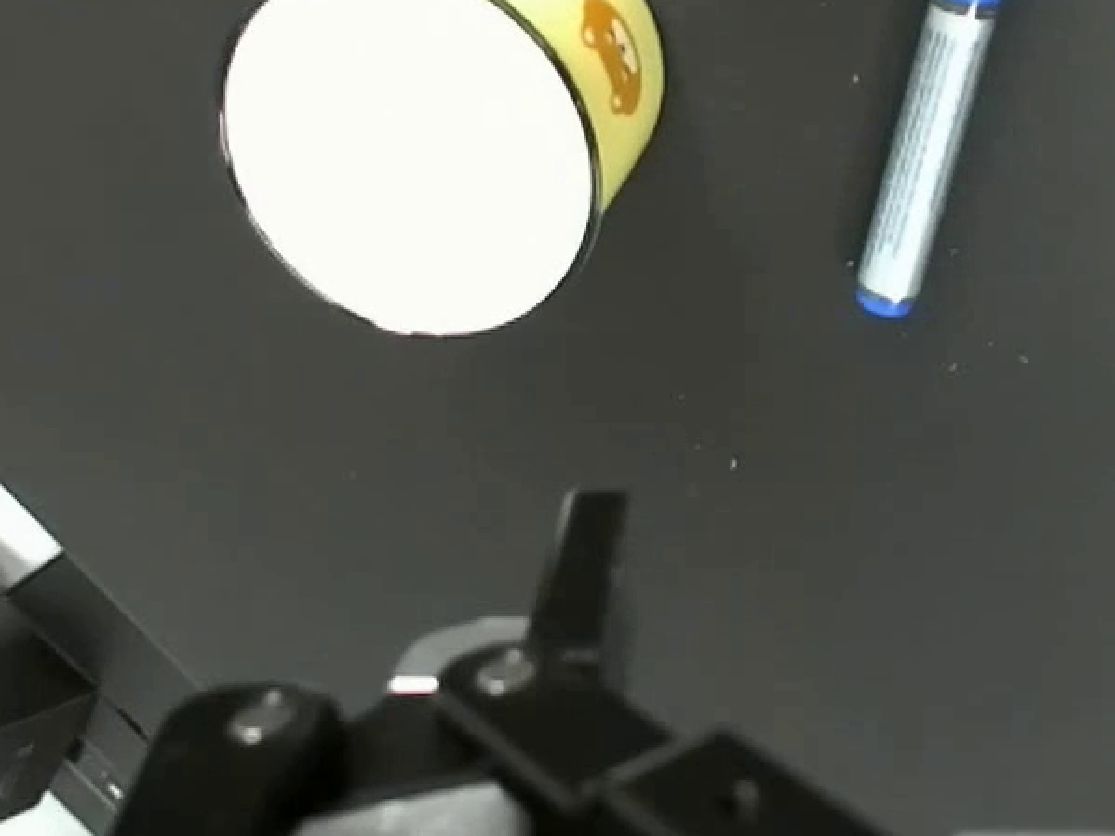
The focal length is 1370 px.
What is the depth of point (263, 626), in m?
0.519
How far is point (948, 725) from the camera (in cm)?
48.2
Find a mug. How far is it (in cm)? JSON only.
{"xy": [442, 67], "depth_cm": 30.7}
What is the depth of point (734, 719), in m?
0.499
